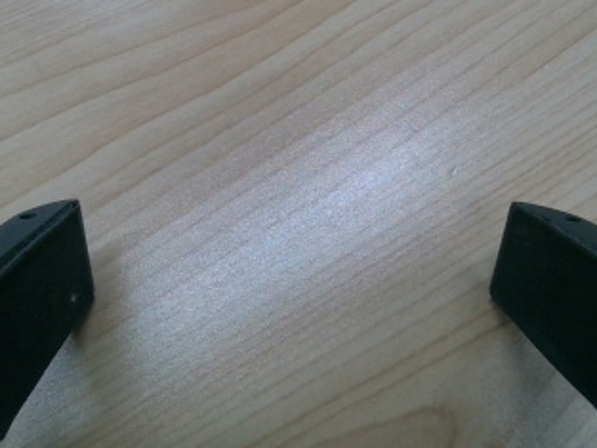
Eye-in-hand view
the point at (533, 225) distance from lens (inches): 3
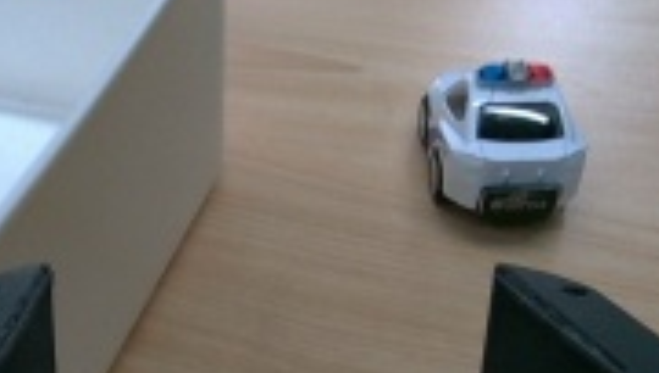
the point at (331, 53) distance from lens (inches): 13
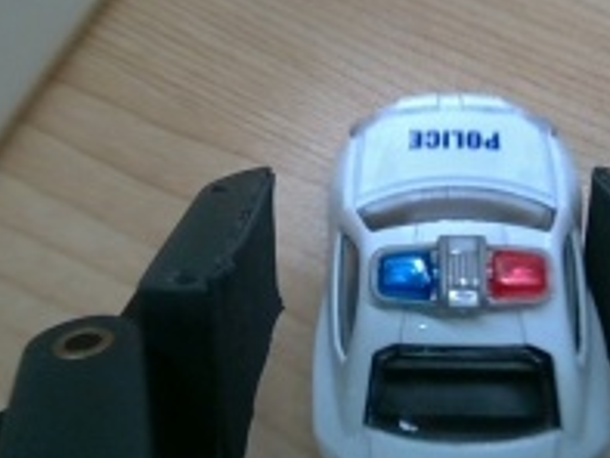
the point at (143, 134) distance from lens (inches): 5
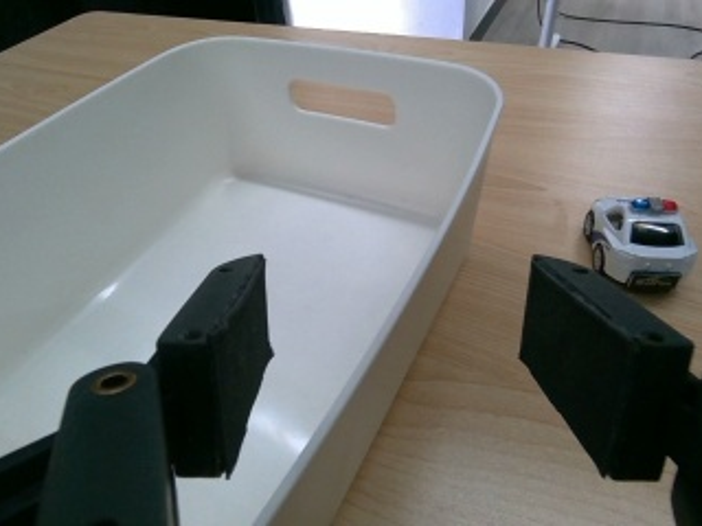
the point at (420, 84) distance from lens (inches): 10
